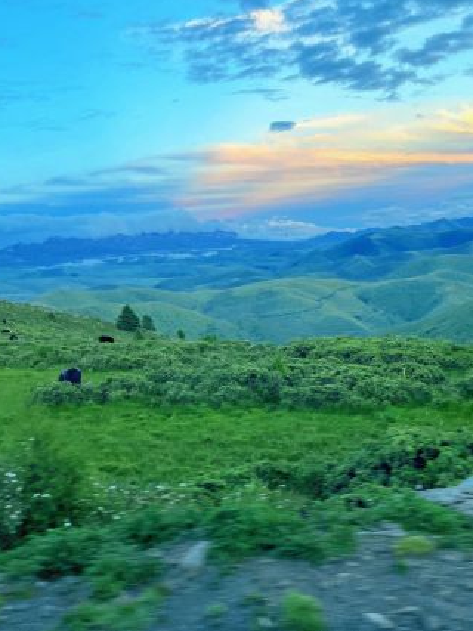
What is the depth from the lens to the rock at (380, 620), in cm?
681.6
